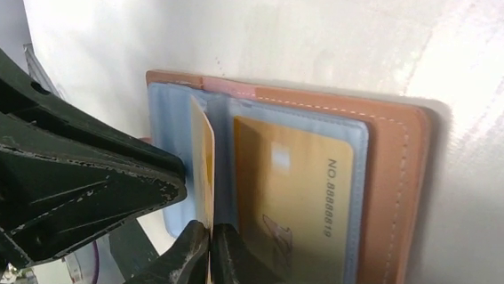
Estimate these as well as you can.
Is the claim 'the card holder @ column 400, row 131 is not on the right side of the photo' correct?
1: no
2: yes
1: no
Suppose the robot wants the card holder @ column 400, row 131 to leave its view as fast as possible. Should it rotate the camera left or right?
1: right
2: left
2: left
